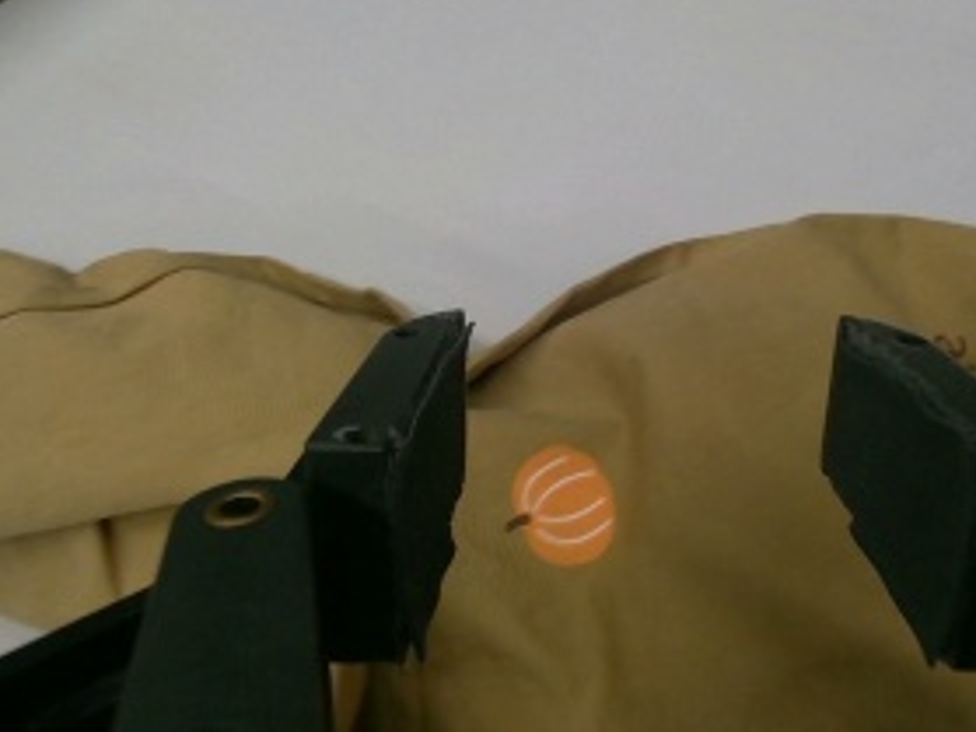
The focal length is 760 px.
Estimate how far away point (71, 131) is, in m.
0.31
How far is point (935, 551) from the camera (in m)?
0.07
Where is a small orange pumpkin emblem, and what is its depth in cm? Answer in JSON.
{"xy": [564, 506], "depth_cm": 17.4}
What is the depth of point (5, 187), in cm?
29.8
